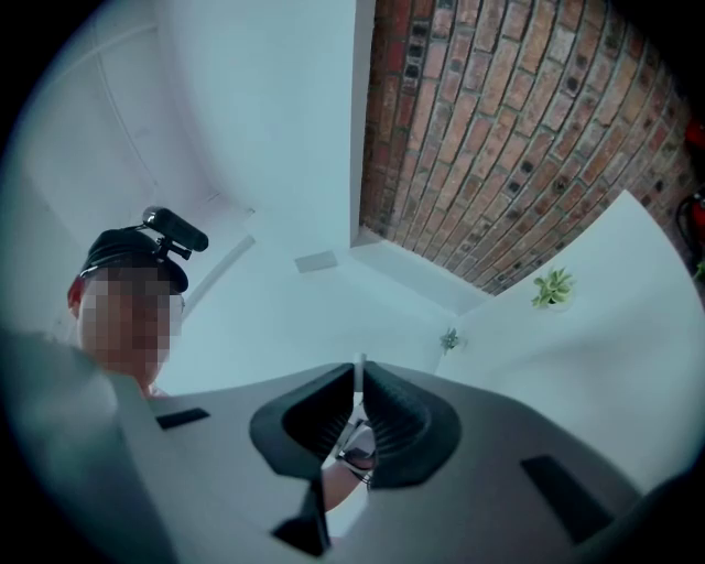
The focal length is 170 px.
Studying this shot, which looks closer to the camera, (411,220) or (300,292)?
(411,220)

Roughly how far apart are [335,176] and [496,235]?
0.639 meters

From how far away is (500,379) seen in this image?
0.939 feet

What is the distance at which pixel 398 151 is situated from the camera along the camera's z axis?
0.489 metres

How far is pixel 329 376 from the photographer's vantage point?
8.9 cm

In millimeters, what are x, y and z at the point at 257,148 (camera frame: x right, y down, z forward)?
(-475, -625, 587)

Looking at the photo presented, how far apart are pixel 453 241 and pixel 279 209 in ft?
3.130

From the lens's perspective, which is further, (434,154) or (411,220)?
(411,220)

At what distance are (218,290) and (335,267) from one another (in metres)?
0.768

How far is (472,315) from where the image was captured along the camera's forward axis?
1.937ft

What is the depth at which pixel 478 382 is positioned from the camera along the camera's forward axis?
35.2cm

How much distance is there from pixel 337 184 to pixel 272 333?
75.3 centimetres

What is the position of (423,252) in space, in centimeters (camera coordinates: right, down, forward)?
(32.8, -14.1, 79.7)

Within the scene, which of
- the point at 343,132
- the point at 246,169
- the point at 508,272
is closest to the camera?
the point at 343,132

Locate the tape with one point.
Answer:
(359, 380)

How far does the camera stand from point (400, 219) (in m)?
0.724

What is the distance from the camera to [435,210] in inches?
23.36

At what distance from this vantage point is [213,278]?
2.931ft
